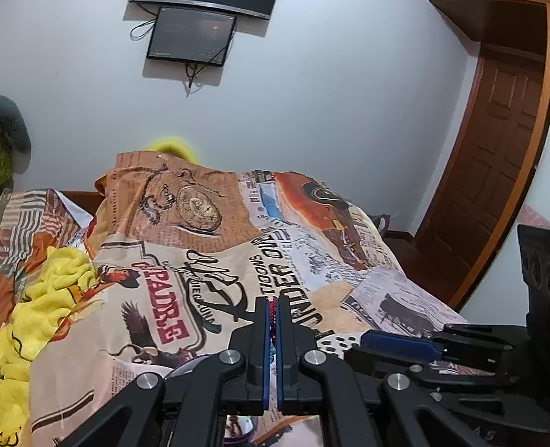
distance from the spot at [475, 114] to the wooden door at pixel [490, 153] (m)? 0.36m
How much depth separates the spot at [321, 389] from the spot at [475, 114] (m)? 1.49m
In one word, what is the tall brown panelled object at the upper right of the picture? Door
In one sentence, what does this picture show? It shows a black gripper in front of a heap draped with printed fabric in a room with pale walls and a wooden door.
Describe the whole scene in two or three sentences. A black robotic gripper reaches in from the bottom of the view toward a large heap covered by a patterned cloth with printed words and pictures. A yellow cloth lies to the left, and a brown door stands to the right. Dark screen-like panels are mounted on the pale wall behind.
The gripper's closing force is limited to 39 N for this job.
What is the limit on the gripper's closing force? 39 N
